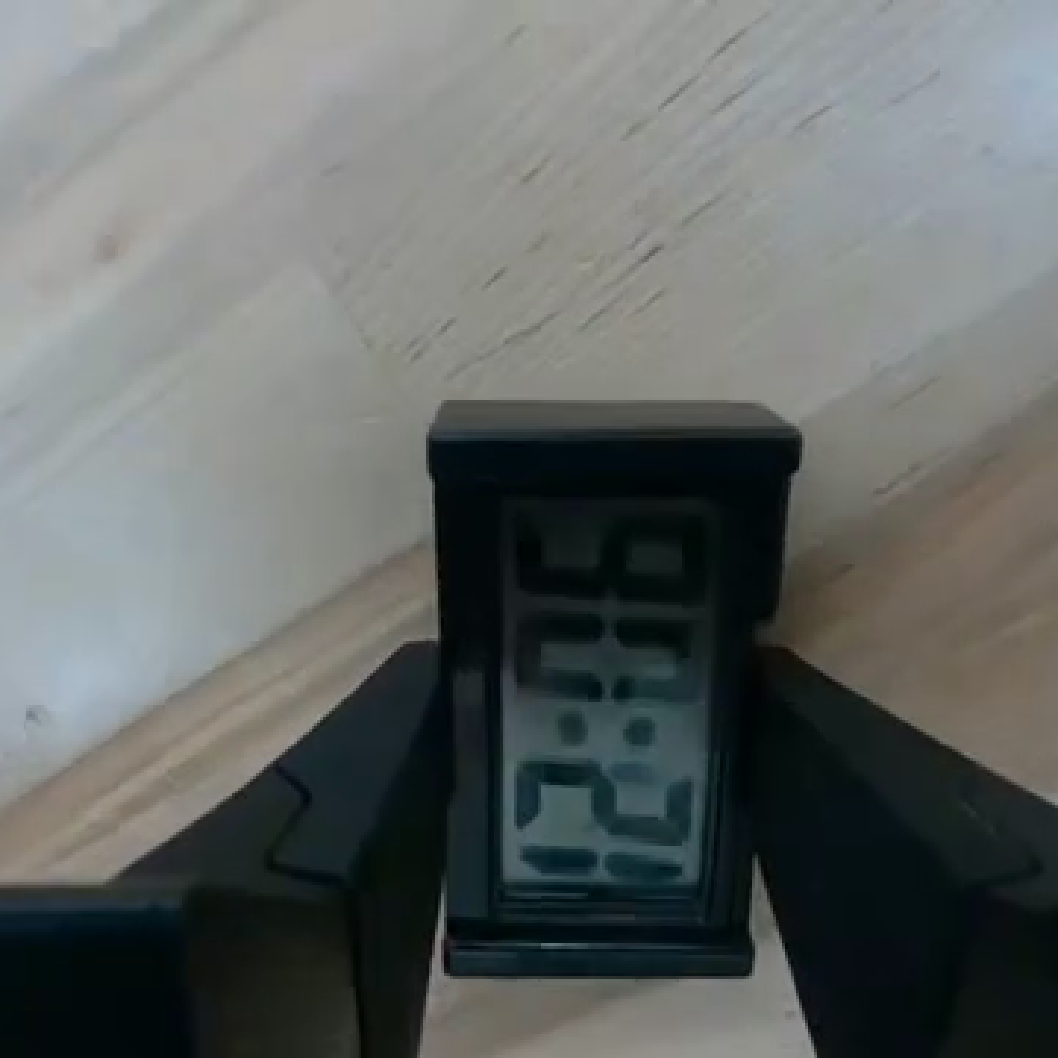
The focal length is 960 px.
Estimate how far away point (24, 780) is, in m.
0.123
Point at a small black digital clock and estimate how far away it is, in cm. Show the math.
Pixel: (606, 501)
Endpoints: (448, 689), (747, 689)
Apparent size = 747 - 448 = 299 px
Physical size ~ 3.0 cm
Distance = focal length * physical size / apparent size = 960 * 3.0 / 299 = 9.6 cm
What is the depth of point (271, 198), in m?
0.096
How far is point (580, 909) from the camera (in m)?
0.100
